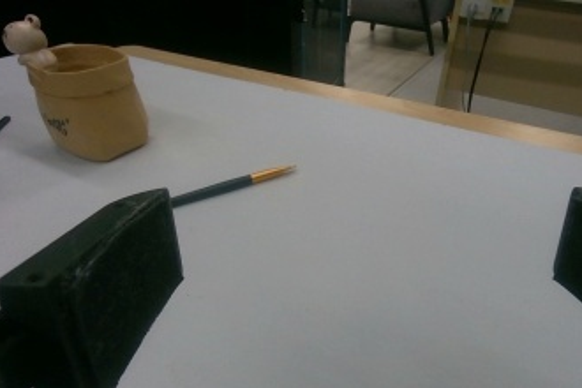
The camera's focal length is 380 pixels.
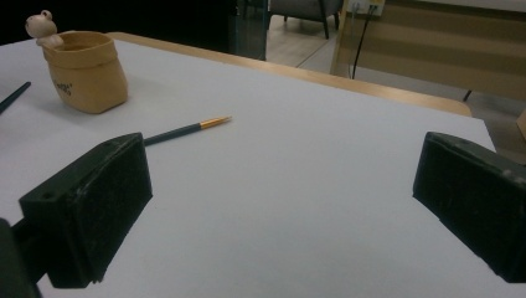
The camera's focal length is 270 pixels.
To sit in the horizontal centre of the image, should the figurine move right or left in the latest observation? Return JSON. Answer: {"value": "right"}
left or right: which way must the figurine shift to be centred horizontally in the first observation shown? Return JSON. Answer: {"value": "right"}
